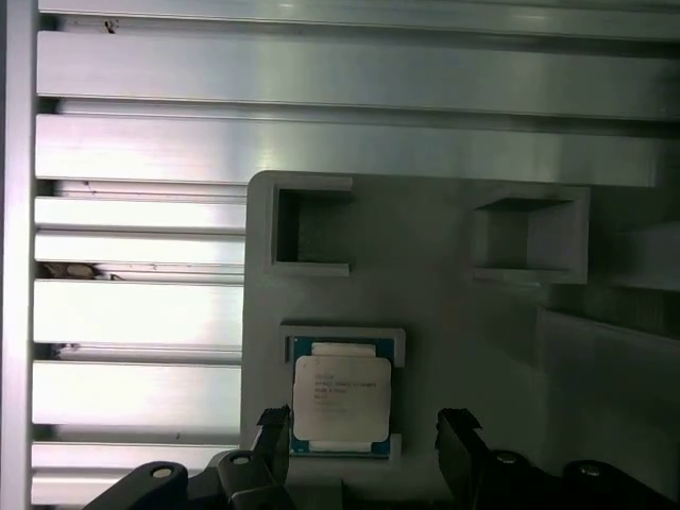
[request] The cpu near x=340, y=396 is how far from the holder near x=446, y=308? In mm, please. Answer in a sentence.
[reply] The direct distance between the holder near x=446, y=308 and the cpu near x=340, y=396 works out to 65 millimeters.
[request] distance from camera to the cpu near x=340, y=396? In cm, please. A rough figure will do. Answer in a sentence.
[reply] Seen from the camera, the cpu near x=340, y=396 lies at a depth of 18 centimeters.
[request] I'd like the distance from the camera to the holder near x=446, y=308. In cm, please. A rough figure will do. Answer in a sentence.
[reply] Relative to the camera, the holder near x=446, y=308 sits at a depth of 20 centimeters.
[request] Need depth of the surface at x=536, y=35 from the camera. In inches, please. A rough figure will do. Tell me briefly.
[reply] The depth of the surface at x=536, y=35 is 8 inches.
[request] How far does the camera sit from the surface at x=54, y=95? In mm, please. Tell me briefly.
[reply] The surface at x=54, y=95 is at a depth of 198 millimeters.
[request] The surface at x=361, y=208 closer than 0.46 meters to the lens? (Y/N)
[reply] Y
